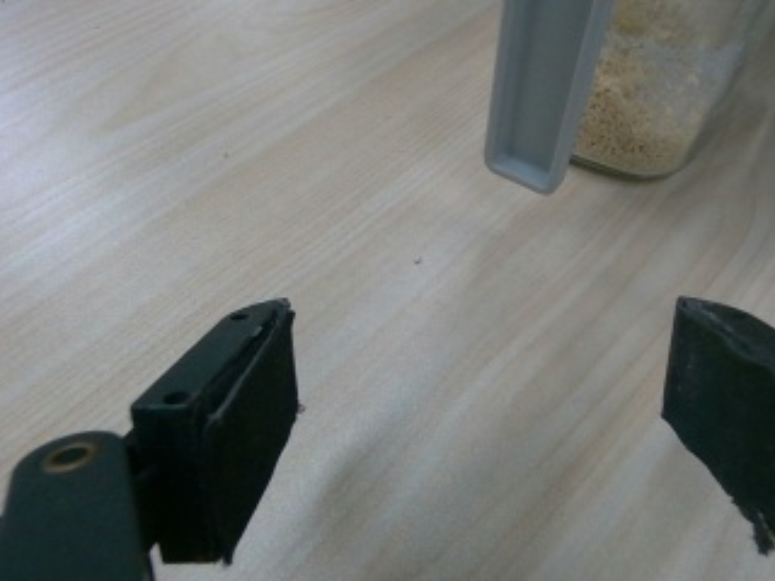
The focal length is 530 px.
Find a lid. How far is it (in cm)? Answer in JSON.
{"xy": [553, 30], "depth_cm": 11.1}
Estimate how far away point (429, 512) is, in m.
0.12
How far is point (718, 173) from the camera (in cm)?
17.6
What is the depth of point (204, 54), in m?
0.21
